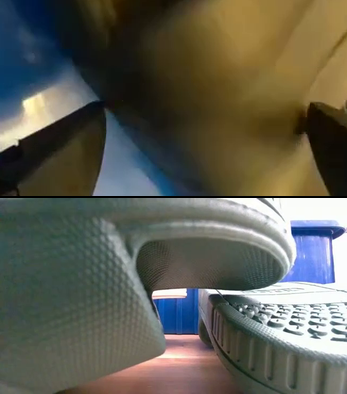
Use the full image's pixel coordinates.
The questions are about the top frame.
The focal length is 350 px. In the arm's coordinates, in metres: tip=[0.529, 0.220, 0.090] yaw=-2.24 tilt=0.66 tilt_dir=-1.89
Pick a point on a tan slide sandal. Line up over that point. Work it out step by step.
Tan slide sandal: pixel (227, 44)
Spot straight below the gripper: (208, 116)
Offset right in the picture ≈ -0.004 m
Offset up in the picture ≈ 0.024 m
Picture right, in the arm's axes = (cos(yaw), sin(yaw)) = (cos(-2.24), sin(-2.24)) = (-0.620, -0.784)
Picture up, in the arm's axes = (-sin(yaw), cos(yaw)) = (0.784, -0.620)
Move = offset right × picture right + offset up × picture up = -0.004 × (-0.620, -0.784) + 0.024 × (0.784, -0.620) = (0.021, -0.012) m
Goal = tip + move = (0.529, 0.220) + (0.021, -0.012) = (0.550, 0.208) m
Length of the move = √(0.021² + (-0.012)²) = 0.024 m
Lined up already (within 0.02 m)? 0.024 ≥ 0.02, so no
